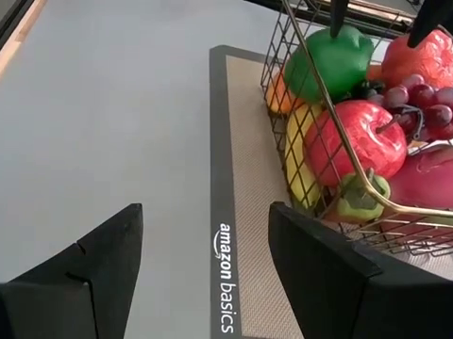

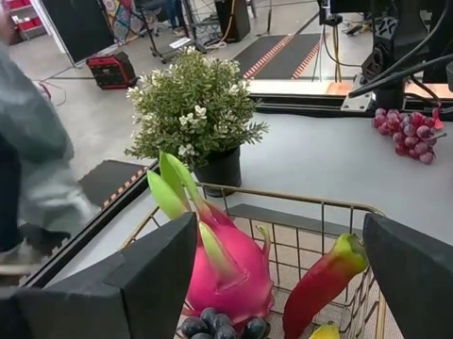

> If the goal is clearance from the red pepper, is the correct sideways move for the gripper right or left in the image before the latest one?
left
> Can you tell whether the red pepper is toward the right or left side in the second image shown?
right
